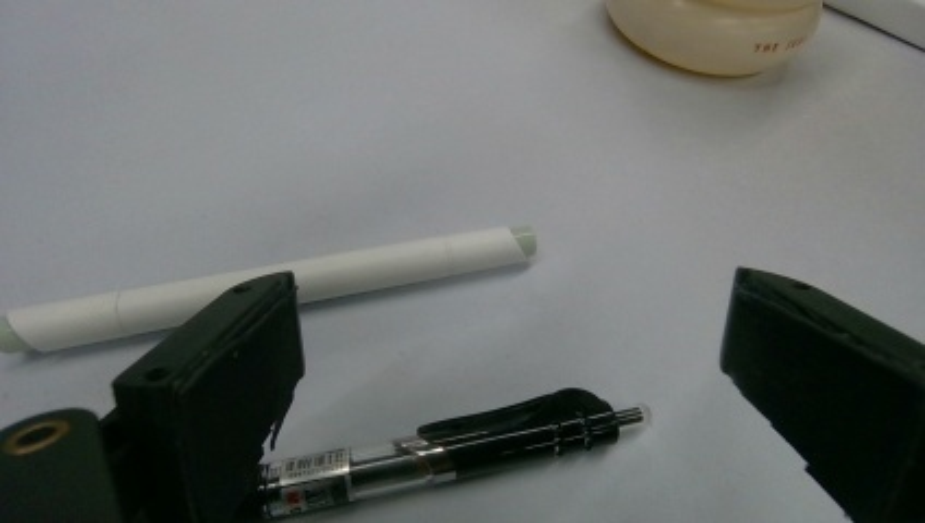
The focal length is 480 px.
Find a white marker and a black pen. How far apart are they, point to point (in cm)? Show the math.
White marker: pixel (55, 325), depth ≈ 12.2 cm
Black pen: pixel (461, 447), depth ≈ 11.6 cm
Offset across the image ≈ 11.0 cm
Depth offset = 12.2 - 11.6 = 0.6 cm
Straight-line distance = √(offset across the image² + depth offset²) = √(11.0² + 0.6²) = 11.0 cm
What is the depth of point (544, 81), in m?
0.22
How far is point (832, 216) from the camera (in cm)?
18.3
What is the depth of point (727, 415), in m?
0.13
